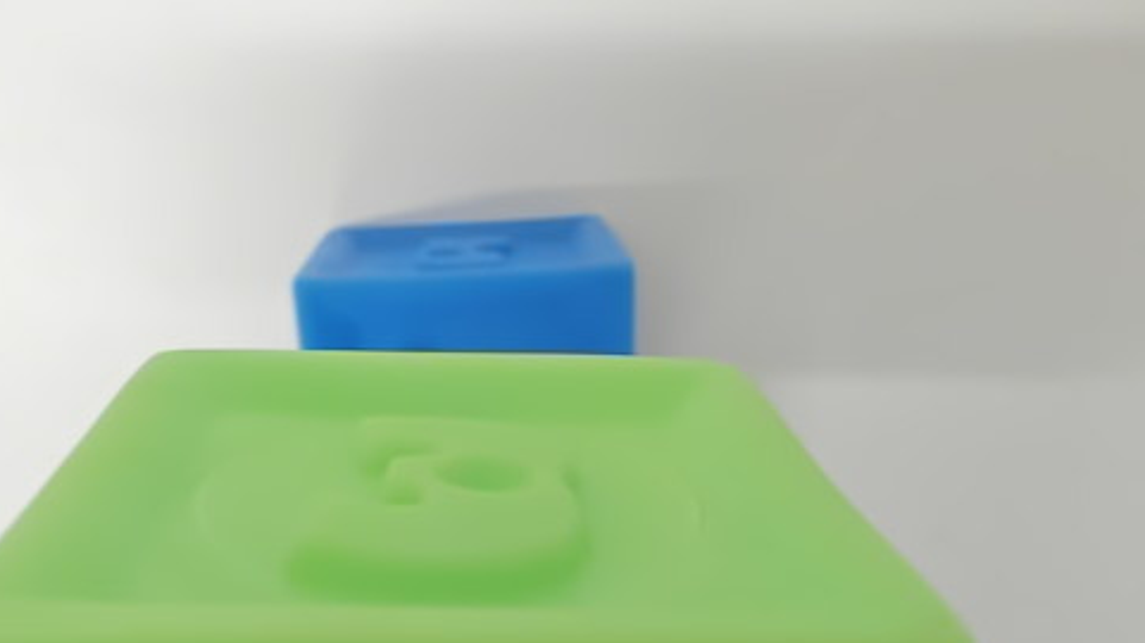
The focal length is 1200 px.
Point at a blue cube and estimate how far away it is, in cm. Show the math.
Location: (515, 284)
Opposite edges: (296, 284), (632, 284)
Apparent span = 632 - 296 = 336 px
Physical span ≈ 5.3 cm
Distance = focal length × physical span / apparent span = 1200 × 5.3 / 336 = 18.9 cm
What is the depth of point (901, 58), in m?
0.229
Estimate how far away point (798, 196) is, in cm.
23.6
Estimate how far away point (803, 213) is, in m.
0.237
